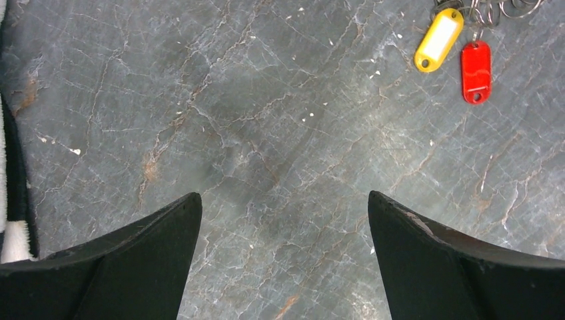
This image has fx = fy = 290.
The longest measurement of the red-headed key at pixel (476, 55) is around 4.8 cm.
In the real scene, the yellow-headed key at pixel (446, 27) and the red-headed key at pixel (476, 55) are separated by 3.3 cm, point to point.
